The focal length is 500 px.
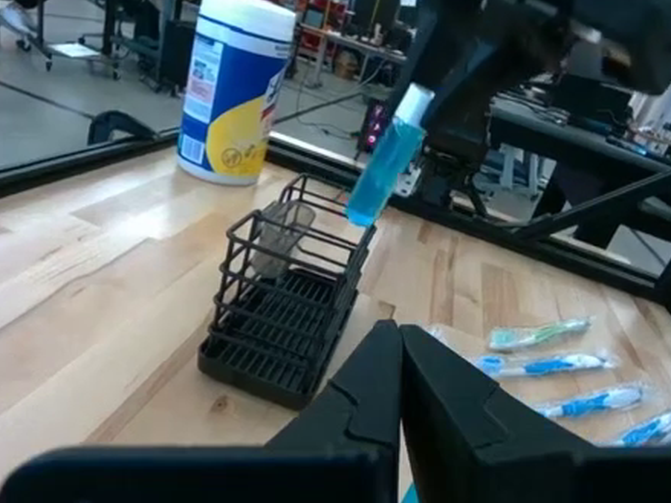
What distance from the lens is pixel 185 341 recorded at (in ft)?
1.186

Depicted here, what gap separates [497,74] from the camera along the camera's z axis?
0.264m

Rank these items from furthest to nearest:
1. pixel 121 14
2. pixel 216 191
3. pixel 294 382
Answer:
pixel 121 14, pixel 216 191, pixel 294 382

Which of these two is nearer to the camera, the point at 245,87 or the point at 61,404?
the point at 61,404

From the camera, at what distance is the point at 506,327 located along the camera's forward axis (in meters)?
0.500

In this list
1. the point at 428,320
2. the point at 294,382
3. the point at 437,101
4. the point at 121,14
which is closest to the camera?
the point at 437,101

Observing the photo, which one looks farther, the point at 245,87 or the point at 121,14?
the point at 121,14

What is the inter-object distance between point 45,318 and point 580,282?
2.106 feet

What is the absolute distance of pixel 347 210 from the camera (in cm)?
32.2

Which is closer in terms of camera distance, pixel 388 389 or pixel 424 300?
pixel 388 389

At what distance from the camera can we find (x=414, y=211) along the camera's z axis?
74.9cm

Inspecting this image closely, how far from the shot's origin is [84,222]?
476 millimetres

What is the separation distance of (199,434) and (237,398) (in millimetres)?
39

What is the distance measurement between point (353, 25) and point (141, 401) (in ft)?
14.943

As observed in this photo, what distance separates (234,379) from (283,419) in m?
0.042

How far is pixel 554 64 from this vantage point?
10.25 inches

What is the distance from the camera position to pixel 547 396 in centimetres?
41.3

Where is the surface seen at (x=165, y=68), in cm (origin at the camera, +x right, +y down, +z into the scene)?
(-127.9, -138.8, 380.3)

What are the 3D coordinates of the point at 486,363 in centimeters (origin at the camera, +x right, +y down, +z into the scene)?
(13.1, 9.6, 42.1)

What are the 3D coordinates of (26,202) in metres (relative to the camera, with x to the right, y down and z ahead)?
(-0.296, -0.047, 0.484)

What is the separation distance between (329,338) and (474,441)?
0.977ft

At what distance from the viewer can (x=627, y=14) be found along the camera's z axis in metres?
0.195

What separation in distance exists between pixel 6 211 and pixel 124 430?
28.7 cm
